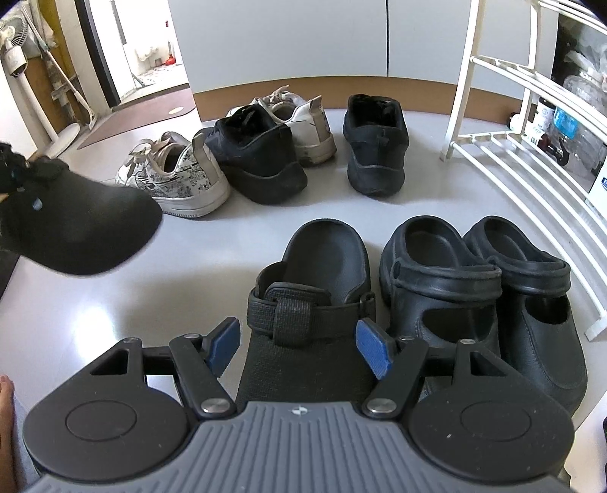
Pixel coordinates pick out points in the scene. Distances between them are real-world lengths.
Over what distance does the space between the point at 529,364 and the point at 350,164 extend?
0.36 m

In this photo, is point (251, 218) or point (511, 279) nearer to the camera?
point (511, 279)

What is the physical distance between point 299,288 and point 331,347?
0.160 ft

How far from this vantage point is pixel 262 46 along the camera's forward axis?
49.5cm

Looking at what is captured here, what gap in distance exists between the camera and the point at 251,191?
412mm

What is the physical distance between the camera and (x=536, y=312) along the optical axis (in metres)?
0.19

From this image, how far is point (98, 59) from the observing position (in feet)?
2.65

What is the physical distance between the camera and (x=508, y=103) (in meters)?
0.51

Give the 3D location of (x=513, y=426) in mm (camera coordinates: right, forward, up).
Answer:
(46, 40, -37)

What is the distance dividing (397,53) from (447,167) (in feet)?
0.98

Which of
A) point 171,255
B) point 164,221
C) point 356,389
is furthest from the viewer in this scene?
point 164,221

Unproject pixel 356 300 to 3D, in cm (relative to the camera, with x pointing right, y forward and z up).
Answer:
(4.3, 21.7, -3.4)

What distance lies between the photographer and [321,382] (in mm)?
187

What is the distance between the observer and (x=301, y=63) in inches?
20.80

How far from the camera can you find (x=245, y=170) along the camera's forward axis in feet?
1.29

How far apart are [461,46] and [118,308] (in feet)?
2.73

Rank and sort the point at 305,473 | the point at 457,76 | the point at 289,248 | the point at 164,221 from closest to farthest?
the point at 305,473, the point at 289,248, the point at 164,221, the point at 457,76

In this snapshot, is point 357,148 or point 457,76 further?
point 457,76

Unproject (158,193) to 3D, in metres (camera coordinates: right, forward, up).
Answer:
(-0.224, 0.396, 0.102)

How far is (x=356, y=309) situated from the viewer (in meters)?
0.21

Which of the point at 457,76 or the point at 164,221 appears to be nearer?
the point at 164,221

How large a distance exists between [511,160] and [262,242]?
537mm

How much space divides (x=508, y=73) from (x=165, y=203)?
56.3 cm
